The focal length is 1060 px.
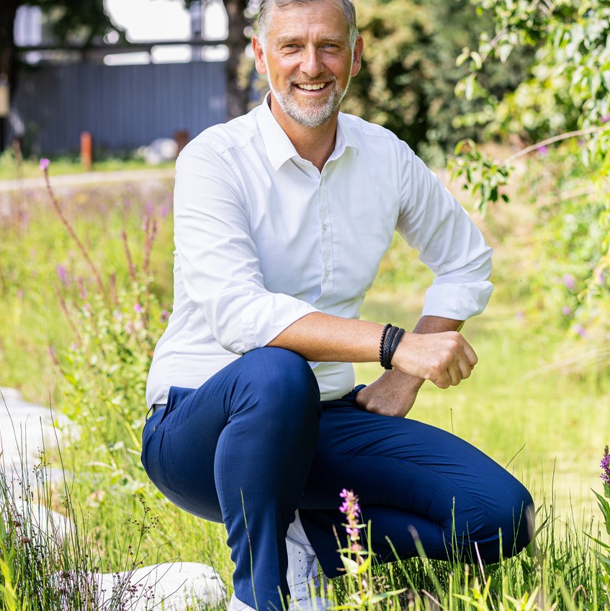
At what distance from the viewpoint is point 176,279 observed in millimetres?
2547

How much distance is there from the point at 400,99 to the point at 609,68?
10.9m

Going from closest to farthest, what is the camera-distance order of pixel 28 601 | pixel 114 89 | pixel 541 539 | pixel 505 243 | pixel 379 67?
pixel 28 601 → pixel 541 539 → pixel 505 243 → pixel 379 67 → pixel 114 89

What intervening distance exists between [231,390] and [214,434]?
0.12m

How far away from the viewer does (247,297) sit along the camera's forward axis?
86.2 inches

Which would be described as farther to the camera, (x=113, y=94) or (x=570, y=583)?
(x=113, y=94)

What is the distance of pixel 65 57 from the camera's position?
2797 cm

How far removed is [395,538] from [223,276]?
68 centimetres

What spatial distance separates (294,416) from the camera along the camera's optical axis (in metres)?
2.03

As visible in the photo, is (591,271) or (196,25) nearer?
(591,271)

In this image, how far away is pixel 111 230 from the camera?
755 centimetres

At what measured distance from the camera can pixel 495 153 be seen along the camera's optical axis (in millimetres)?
10210

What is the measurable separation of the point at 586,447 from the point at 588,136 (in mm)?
1325

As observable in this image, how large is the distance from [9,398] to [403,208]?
2469mm

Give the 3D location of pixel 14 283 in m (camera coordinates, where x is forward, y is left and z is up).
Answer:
(6.60, 1.81, 0.14)

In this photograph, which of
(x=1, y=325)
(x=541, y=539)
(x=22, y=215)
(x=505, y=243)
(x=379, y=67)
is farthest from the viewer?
(x=379, y=67)

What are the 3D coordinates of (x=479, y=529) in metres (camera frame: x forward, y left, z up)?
(2.19, -0.36, -0.46)

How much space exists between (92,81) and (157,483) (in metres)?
25.5

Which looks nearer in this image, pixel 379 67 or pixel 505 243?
pixel 505 243

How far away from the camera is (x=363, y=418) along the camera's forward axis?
7.92 feet

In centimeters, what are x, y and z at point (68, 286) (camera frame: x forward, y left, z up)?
(546, 122, 10)

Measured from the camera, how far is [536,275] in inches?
252

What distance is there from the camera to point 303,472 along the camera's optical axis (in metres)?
2.09
